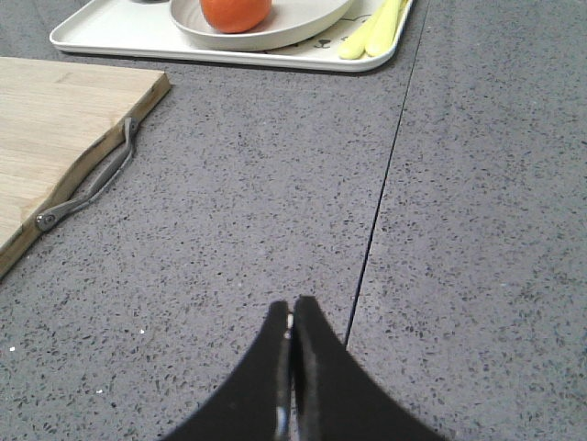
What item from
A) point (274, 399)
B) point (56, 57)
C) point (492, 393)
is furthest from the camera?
point (56, 57)

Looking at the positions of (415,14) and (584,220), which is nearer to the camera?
(584,220)

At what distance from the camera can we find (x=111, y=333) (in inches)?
10.03

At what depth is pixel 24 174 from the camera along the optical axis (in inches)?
13.23

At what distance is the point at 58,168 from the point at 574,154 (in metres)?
0.36

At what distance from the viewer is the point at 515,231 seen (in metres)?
0.27

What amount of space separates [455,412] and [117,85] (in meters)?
0.36

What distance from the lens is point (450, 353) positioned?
0.22 m

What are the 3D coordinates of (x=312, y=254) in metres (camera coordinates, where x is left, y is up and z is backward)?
(-0.013, -0.027, -0.273)

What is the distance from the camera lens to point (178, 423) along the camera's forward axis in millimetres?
217

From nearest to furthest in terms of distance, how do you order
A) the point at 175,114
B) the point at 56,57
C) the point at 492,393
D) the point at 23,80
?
the point at 492,393 < the point at 175,114 < the point at 23,80 < the point at 56,57

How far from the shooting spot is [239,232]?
0.29 m

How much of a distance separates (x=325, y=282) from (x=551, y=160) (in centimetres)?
17.5

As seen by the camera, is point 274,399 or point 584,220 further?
point 584,220

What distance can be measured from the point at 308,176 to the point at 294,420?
237 mm

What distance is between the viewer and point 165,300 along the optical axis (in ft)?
0.87

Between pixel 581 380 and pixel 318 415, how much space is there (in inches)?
7.74

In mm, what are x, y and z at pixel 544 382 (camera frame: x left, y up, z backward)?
(-116, -79, -208)

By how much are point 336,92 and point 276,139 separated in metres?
0.07

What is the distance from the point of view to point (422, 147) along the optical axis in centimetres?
32.5

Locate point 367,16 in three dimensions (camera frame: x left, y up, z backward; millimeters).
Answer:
(-79, 197, -466)

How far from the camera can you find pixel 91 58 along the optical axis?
19.12 inches

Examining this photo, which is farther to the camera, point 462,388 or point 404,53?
point 404,53
